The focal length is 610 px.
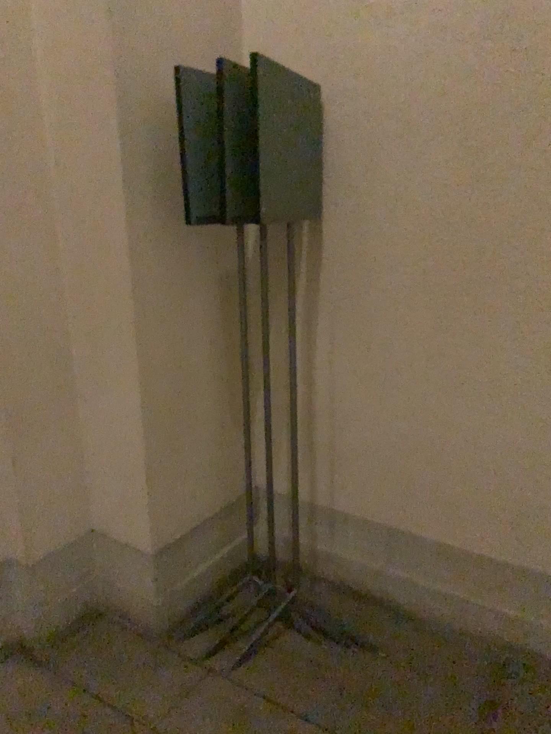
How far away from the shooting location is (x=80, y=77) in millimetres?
1726

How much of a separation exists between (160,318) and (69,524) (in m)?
0.81

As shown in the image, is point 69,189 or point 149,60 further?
point 69,189

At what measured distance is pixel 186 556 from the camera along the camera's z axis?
2195 mm

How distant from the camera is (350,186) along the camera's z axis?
1964 millimetres

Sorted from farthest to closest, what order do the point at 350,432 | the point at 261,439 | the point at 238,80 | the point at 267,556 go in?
the point at 267,556, the point at 261,439, the point at 350,432, the point at 238,80

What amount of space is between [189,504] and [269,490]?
369 mm

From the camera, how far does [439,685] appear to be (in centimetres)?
188

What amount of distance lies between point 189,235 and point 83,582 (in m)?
1.27

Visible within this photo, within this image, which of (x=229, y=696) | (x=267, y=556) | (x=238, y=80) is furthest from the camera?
(x=267, y=556)

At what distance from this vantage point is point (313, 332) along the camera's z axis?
7.11 ft

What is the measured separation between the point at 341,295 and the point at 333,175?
0.40 metres

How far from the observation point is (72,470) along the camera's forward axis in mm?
2074

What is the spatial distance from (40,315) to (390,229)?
1132 mm

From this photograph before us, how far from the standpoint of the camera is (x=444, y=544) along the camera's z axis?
2070mm

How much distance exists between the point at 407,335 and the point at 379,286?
0.19 metres

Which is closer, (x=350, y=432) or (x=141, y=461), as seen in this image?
(x=141, y=461)

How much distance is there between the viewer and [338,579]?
7.71ft

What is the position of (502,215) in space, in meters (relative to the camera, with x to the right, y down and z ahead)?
(0.65, -0.41, 1.72)

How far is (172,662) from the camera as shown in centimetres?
199

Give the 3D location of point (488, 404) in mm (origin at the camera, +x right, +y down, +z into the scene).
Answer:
(659, 140, 1874)

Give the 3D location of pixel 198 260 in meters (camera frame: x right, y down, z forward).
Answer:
(-0.26, -0.33, 2.03)

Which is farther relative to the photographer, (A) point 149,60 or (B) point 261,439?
(B) point 261,439
